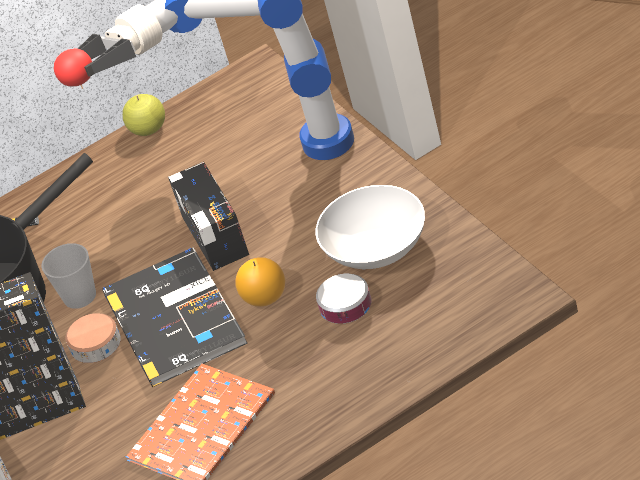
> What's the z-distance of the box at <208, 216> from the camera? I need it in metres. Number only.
3.44
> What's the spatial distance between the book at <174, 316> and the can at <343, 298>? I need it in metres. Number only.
0.29
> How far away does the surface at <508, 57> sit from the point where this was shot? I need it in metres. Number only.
5.12
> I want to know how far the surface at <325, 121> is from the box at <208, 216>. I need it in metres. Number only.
0.29
